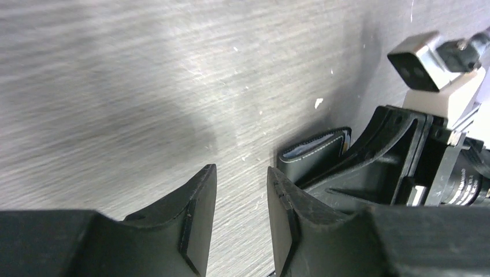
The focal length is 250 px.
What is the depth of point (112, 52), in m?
0.11
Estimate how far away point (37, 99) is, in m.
0.10
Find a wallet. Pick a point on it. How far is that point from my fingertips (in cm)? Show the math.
Where the fingertips would meet: at (239, 170), depth ~ 14.9 cm
Wallet: at (312, 156), depth ~ 21.4 cm
Ahead = object depth - fingertip depth = 21.4 - 14.9 = 6.5 cm
Right of the fingertips ~ 6.2 cm
Down from the fingertips ~ -0.4 cm
Distance = sqrt(ahead**2 + right**2 + down**2) = sqrt(6.5**2 + 6.2**2 + (-0.4)**2) = 9.0 cm
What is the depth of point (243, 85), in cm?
16.0
